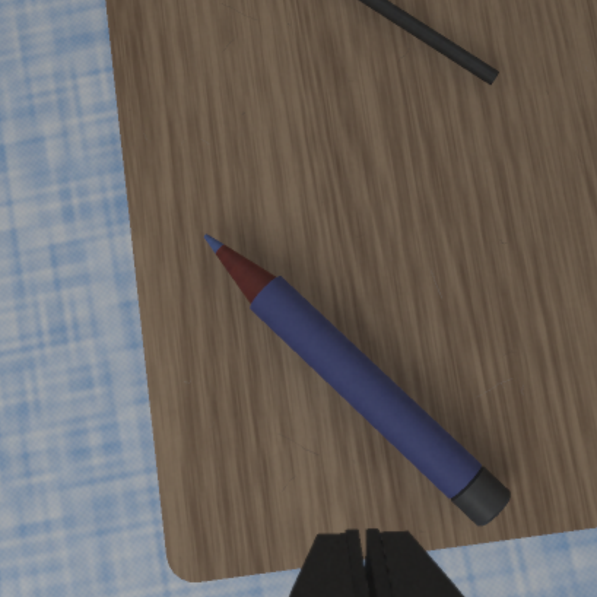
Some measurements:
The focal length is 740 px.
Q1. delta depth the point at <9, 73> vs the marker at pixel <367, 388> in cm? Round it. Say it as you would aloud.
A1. four centimetres

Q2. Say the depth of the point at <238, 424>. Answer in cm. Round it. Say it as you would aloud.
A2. twenty-four centimetres

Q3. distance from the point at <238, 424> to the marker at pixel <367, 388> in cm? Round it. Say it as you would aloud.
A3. four centimetres

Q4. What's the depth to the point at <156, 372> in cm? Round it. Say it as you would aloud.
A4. twenty-four centimetres

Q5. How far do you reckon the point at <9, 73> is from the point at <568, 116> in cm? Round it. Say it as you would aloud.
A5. twenty centimetres

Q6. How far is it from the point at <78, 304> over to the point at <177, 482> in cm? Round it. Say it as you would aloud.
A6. seven centimetres

